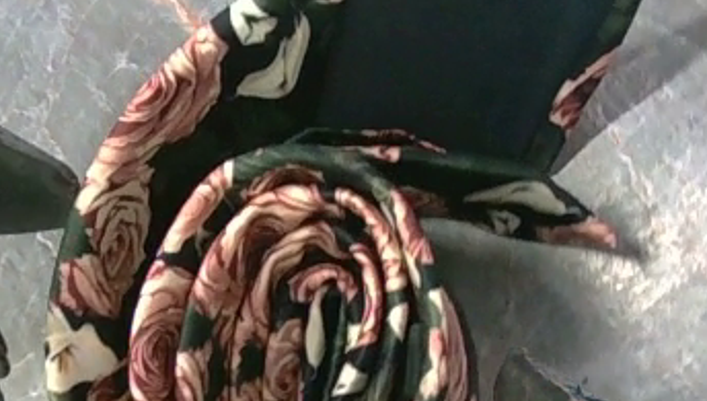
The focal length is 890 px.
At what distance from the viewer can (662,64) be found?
0.193m

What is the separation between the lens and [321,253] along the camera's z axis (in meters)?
0.164

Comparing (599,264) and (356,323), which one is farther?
(599,264)

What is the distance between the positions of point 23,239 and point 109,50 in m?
0.069

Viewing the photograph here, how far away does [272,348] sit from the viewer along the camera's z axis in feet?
0.534

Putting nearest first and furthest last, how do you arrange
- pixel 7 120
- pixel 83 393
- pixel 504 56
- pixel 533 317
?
1. pixel 83 393
2. pixel 504 56
3. pixel 533 317
4. pixel 7 120

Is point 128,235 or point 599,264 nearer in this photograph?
point 128,235

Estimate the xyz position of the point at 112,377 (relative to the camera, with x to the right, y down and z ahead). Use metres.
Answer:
(-0.044, 0.032, 0.155)

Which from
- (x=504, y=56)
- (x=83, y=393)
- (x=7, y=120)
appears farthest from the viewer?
(x=7, y=120)

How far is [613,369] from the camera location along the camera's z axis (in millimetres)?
185

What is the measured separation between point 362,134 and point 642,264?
0.062m

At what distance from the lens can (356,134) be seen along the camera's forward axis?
0.180m

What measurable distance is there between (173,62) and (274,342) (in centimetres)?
5.4

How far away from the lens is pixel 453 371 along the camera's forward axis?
0.146 meters

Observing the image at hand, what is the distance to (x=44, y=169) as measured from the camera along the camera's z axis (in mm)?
180

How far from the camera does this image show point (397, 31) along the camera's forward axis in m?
0.167

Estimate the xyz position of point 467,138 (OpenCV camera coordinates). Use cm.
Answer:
(2.2, -1.2, 18.4)

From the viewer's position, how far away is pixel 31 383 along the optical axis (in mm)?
272

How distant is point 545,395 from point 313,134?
0.243 ft

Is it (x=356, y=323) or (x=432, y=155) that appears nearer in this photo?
(x=356, y=323)

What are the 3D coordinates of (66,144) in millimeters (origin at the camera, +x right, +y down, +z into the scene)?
(-94, -18, 283)

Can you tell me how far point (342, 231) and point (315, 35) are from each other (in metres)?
0.036

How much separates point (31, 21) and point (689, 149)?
0.721 ft
